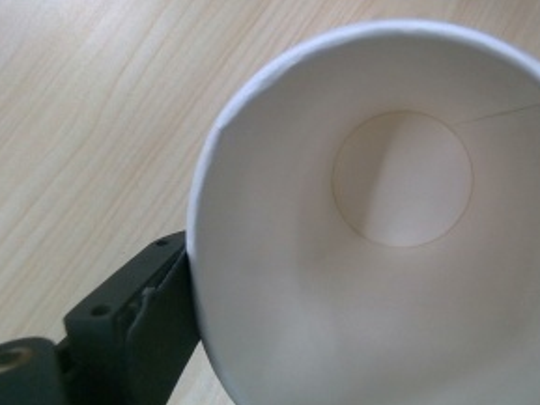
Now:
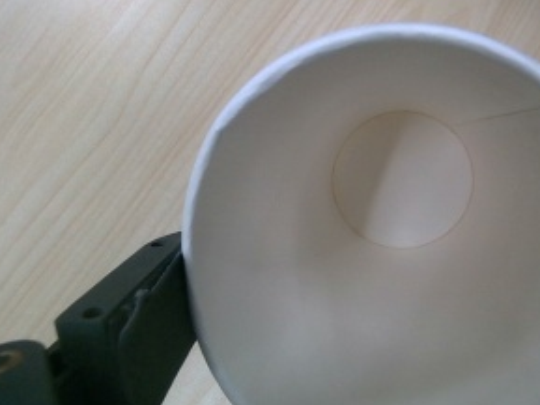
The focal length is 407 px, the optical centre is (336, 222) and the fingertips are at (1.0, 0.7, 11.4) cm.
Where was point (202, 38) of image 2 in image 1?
[173, 48]
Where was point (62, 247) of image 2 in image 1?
[39, 257]
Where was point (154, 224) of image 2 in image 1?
[130, 231]
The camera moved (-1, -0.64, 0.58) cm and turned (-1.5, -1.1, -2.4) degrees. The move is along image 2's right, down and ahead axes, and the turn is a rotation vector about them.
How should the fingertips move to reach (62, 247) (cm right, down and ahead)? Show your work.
Same point in image 1: (39, 257)
Lens distortion: small
With the camera's turn undone = (39, 257) rotated by (1.5, 1.1, 2.4) degrees = (50, 234)
Parallax in y = 234 - 247 = -13 px
Pixels from centre = 234 - 222 = 12 px
Depth = (focal length × move down - pixels from centre × move ahead) / parallax = (407 × (-0.64) - 12 × 0.58) / (-13) = (-260.48 - 6.96) / (-13) = -267.44 / (-13) = 20.6 cm
Right of the camera ≈ -14.1 cm
Down from the camera ≈ 1.3 cm
From the fingertips = (right, down, depth) - fingertips = (-14.1, 1.3, 20.6) - (1.0, 0.7, 11.4) = (-15.1, 0.6, 9.2) cm
Between the fingers? no
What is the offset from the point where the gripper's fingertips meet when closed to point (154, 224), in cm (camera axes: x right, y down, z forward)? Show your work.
Same point in image 1: (130, 231)
Lens distortion: small
With the camera's turn undone = (130, 231) rotated by (1.5, 1.1, 2.4) degrees = (140, 212)
Parallax in x = 140 - 154 = -14 px
Pixels from centre = 140 - 336 = -196 px
Depth = (focal length × move right - pixels from centre × move ahead) / parallax = (407 × (-1) - (-196) × 0.58) / (-14) = (-407 - (-113.68)) / (-14) = -293.32 / (-14) = 21.0 cm
Right of the camera = (x - centre x) × depth / focal length = (154 - 336) × 21.0 / 407 = -9.4 cm
Down from the camera = (y - centre y) × depth / focal length = (224 - 222) × 21.0 / 407 = 0.1 cm
From the fingertips = (right, down, depth) - fingertips = (-9.4, 0.1, 21.0) - (1.0, 0.7, 11.4) = (-10.4, -0.6, 9.6) cm
Between the fingers? no
